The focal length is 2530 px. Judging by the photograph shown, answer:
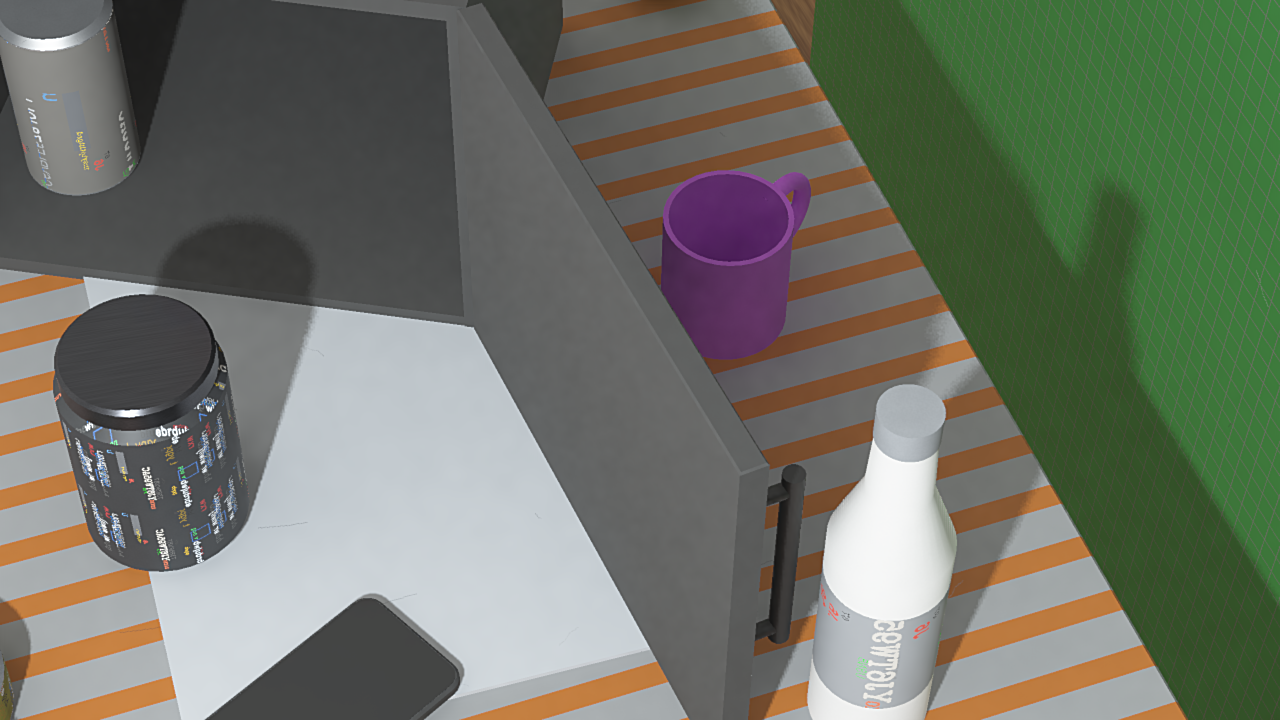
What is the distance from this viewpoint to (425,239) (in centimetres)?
145.4

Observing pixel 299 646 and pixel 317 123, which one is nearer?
pixel 299 646

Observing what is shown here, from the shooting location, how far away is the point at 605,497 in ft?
4.168

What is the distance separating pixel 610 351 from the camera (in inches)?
46.34

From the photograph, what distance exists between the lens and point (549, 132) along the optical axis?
3.881 feet

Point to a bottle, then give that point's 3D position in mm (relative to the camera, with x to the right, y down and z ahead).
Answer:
(886,572), at (111, 96, 1140)

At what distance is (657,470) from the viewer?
1168 millimetres

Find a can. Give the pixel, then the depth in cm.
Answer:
(69, 93), 140.6 cm

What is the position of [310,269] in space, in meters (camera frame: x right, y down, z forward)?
(-0.187, -0.051, 1.438)

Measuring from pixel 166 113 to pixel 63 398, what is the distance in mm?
331

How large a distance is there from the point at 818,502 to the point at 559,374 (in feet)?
0.552

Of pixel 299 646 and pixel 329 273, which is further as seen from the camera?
pixel 329 273

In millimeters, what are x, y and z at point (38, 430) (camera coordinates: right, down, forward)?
(-326, 38, 1373)

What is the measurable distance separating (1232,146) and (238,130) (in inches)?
22.94

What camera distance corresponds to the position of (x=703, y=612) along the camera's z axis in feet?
3.845

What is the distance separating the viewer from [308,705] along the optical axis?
4.102 ft

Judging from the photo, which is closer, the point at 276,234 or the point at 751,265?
the point at 751,265

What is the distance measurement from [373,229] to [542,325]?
217 millimetres

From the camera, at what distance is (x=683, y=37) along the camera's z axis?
158.1 cm
